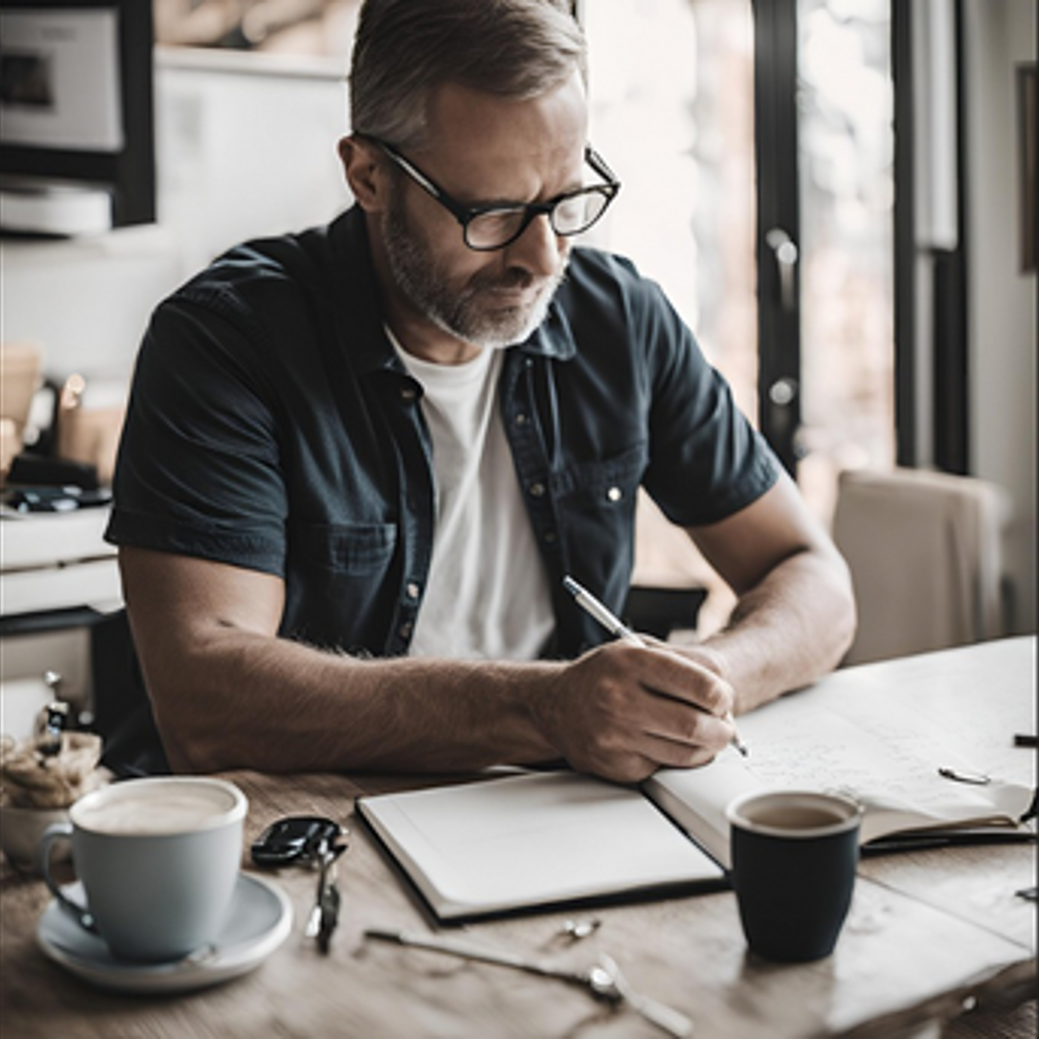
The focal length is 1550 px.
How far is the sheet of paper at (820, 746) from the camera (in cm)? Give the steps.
Endpoints: (645, 783), (1035, 730)
Physical span ≈ 34.4 cm
Apparent span = √((1035 - 645)² + (783 - 730)²) = 394 px
Distance = focal length · physical span / apparent span = 1550 · 34.4 / 394 = 135.3 cm
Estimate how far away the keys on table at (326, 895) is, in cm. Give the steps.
Endpoints: (331, 848), (321, 955)
Physical span ≈ 6.8 cm
Apparent span = √((331 - 321)² + (955 - 848)²) = 107 px
Distance = focal length · physical span / apparent span = 1550 · 6.8 / 107 = 98.5 cm
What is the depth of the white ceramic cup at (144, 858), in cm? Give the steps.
Endpoints: (42, 849), (242, 849)
Physical span ≈ 11.3 cm
Apparent span = 242 - 42 = 200 px
Distance = focal length · physical span / apparent span = 1550 · 11.3 / 200 = 87.6 cm
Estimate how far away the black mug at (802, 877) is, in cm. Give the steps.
Endpoints: (794, 791), (794, 964)
Physical span ≈ 10.2 cm
Apparent span = 964 - 791 = 173 px
Distance = focal length · physical span / apparent span = 1550 · 10.2 / 173 = 91.4 cm
